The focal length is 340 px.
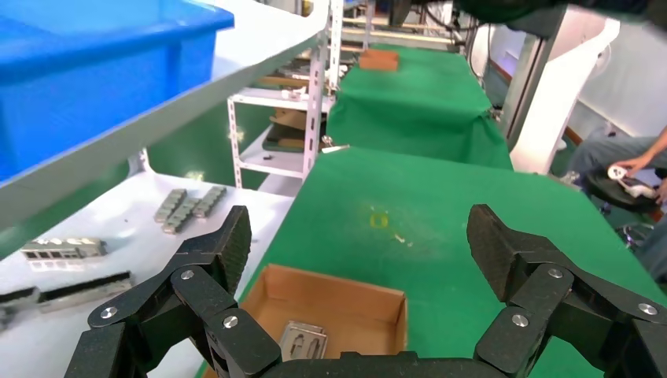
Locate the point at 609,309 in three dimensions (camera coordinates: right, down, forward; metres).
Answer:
(0.077, 0.032, 0.095)

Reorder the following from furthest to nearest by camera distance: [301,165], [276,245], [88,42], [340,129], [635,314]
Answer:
1. [301,165]
2. [340,129]
3. [276,245]
4. [88,42]
5. [635,314]

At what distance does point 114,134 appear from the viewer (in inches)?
8.07

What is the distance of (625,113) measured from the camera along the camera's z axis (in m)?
2.531

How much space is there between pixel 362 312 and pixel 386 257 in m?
0.121

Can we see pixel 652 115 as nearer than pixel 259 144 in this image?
No

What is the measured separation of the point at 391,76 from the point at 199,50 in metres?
1.308

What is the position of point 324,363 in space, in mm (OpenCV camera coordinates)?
(-2, 36, 73)

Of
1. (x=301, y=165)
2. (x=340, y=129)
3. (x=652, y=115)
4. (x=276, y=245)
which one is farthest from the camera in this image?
(x=652, y=115)

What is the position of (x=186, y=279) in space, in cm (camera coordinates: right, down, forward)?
(-4.6, 2.7, 10.6)

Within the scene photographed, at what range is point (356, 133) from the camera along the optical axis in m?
1.306

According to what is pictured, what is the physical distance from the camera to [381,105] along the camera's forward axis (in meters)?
1.252

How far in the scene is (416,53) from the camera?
1.903 meters

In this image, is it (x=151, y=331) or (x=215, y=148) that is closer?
(x=151, y=331)

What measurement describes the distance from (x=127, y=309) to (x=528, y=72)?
1.896m

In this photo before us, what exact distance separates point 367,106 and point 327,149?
50.7 cm

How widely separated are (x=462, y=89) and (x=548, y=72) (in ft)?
1.603

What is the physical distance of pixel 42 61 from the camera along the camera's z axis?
0.147 m

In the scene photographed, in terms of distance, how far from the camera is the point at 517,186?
75.6 centimetres

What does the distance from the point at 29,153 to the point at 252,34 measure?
41.4cm

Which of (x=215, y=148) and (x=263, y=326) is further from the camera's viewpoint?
(x=215, y=148)

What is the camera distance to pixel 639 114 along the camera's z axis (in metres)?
2.412

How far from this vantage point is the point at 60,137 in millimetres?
174
